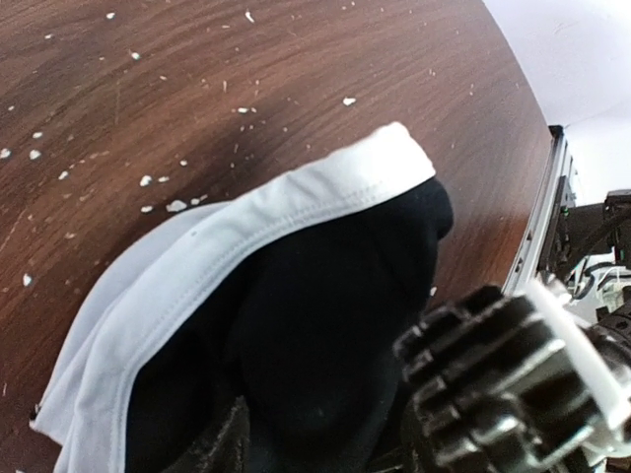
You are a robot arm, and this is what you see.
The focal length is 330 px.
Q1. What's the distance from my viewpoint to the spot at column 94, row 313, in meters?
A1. Depth: 0.088 m.

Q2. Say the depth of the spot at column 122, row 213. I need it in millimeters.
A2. Somewhere near 100 mm.

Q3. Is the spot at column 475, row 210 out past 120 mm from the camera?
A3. Yes.

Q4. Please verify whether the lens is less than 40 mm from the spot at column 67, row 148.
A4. No.

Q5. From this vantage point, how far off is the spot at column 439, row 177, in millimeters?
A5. That's 202 mm.

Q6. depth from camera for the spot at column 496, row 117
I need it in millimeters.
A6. Maybe 274 mm.

